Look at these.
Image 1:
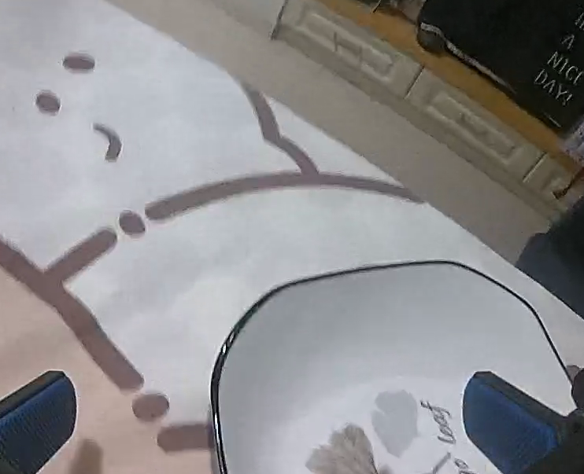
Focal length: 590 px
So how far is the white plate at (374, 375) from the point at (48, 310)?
approx. 159mm
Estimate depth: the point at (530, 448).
approx. 107mm
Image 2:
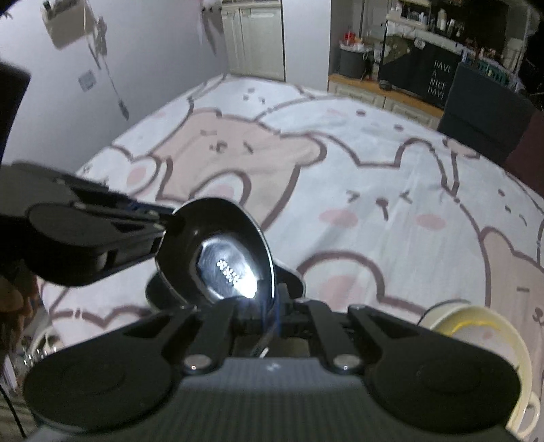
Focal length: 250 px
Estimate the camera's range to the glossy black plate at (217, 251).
approx. 195mm
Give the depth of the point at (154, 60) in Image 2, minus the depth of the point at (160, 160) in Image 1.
381mm
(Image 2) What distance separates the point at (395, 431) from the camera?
approx. 32mm
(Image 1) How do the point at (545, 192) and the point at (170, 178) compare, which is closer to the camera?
the point at (170, 178)
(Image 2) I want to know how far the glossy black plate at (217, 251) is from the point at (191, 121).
approx. 410mm
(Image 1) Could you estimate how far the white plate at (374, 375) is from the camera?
approx. 288mm
